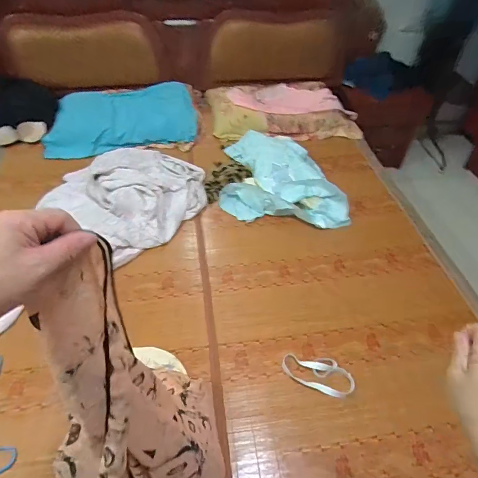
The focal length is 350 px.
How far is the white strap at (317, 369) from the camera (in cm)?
99.5
